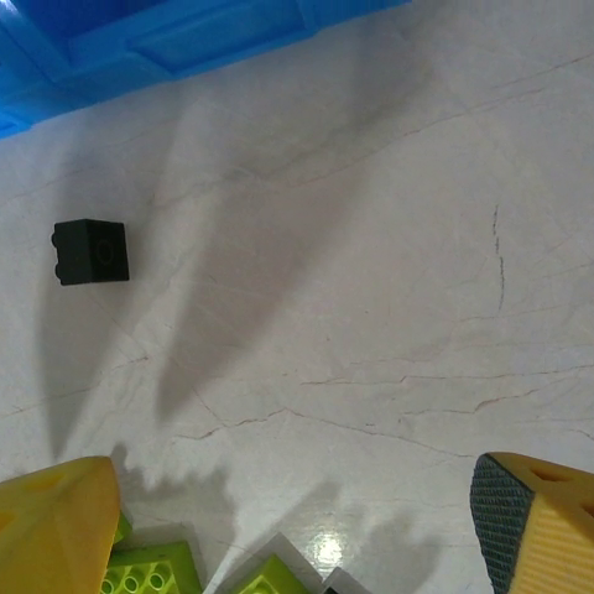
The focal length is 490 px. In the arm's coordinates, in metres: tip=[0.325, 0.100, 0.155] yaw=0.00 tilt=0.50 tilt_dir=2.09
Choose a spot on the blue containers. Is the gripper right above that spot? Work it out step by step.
Blue containers: at (84, 74)
Spot straight below the gripper: (374, 364)
Gap right in the picture ≈ -0.116 m
Gap up in the picture ≈ 0.130 m
Picture right, in the arm's axes = (cos(yaw), sin(yaw)) = (cos(0.00), sin(0.00)) = (1.000, 0.000)
Picture up, in the arm's axes = (-sin(yaw), cos(yaw)) = (0.000, 1.000)
Move = gap right · picture right + gap up · picture up = -0.116 · (1.000, 0.000) + 0.130 · (0.000, 1.000) = (-0.116, 0.130) m
Target = tip + move = (0.325, 0.100) + (-0.116, 0.130) = (0.209, 0.230) m
Distance to move = √((-0.116)² + 0.130²) = 0.174 m
Lined up (within 0.02 m)? 0.174 ≥ 0.02, so no
